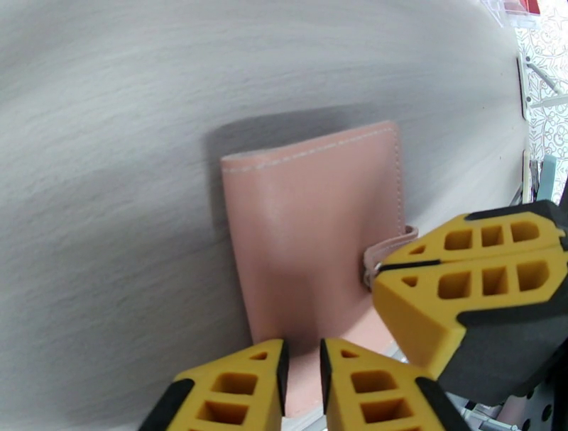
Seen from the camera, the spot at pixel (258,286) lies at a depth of 8.2 centimeters.
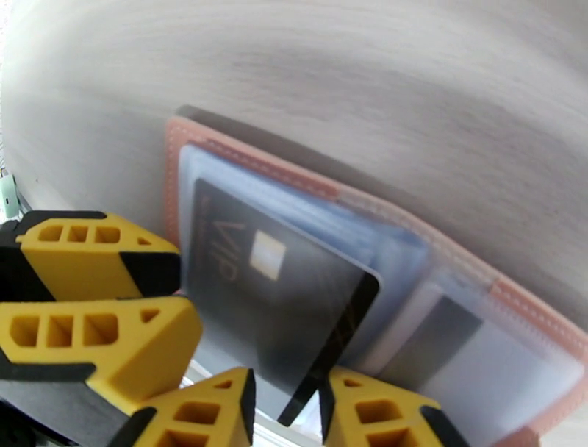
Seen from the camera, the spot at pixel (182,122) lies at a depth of 8.9 centimeters.
